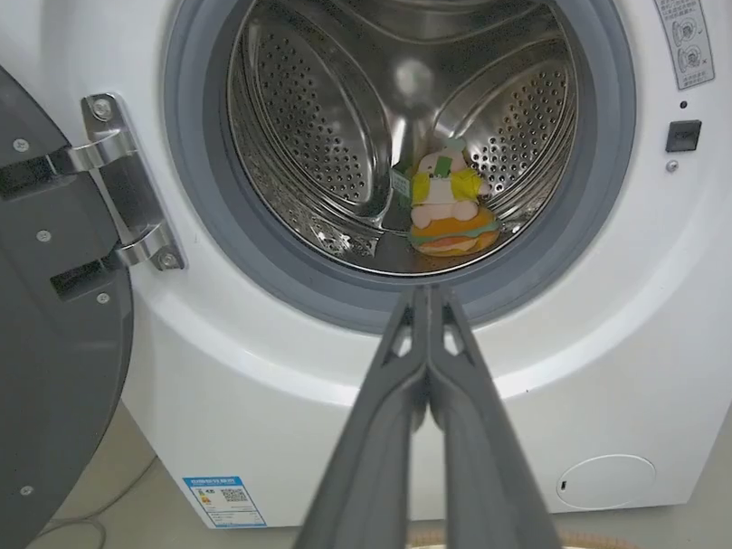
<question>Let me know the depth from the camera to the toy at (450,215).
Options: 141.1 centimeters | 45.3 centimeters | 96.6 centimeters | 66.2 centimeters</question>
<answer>66.2 centimeters</answer>
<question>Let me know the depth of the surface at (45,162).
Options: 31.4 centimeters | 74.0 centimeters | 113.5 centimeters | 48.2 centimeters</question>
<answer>31.4 centimeters</answer>
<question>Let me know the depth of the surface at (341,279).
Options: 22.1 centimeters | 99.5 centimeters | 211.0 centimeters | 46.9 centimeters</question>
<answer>46.9 centimeters</answer>
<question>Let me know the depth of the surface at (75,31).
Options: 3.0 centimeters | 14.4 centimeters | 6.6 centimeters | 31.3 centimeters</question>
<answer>31.3 centimeters</answer>
